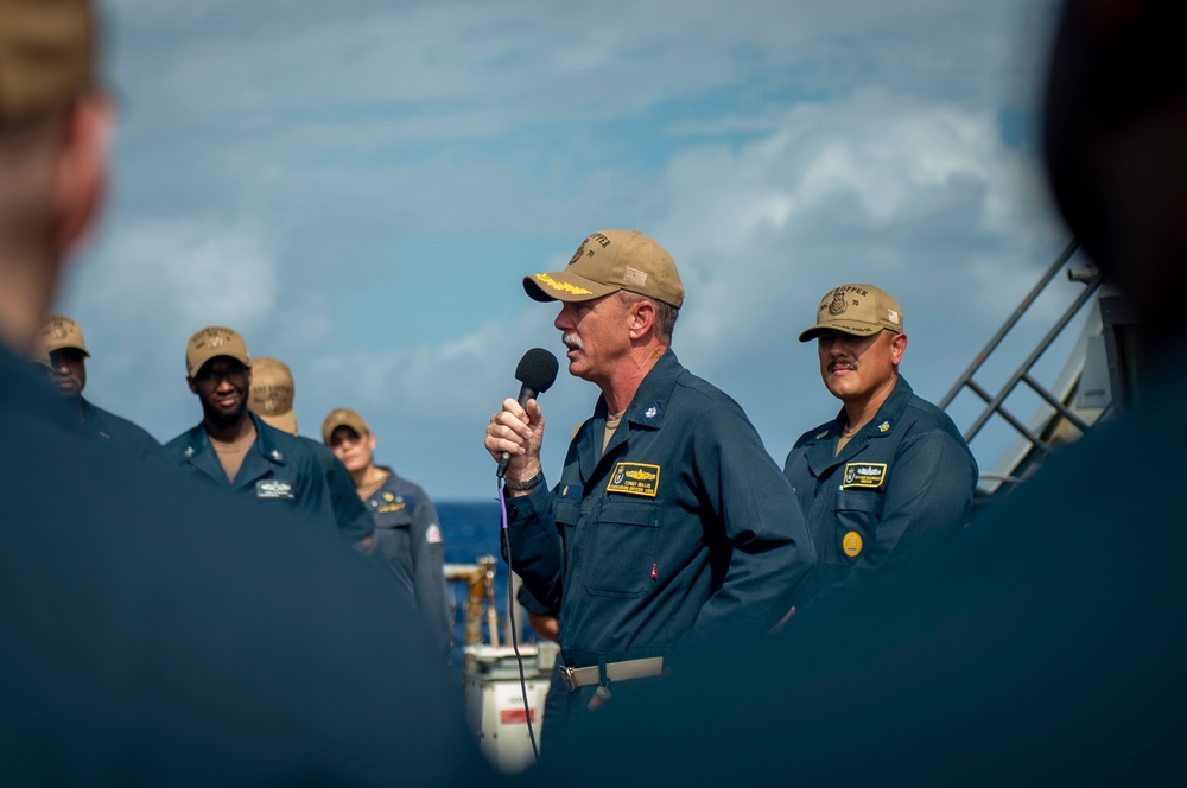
Is the sailor in tan cap seen at (645, 487)'s width under 0.26 m?

No.

If you measured the handheld microphone with a tape, what would you get along its longest side? (in metres) Just the number.

0.25

Set the gripper width for the handheld microphone: how wide is it? (in metres) Just the number.

0.06

What length does the tan navy ball cap seen at (611, 271) have? (in metres) Just the number.

0.27

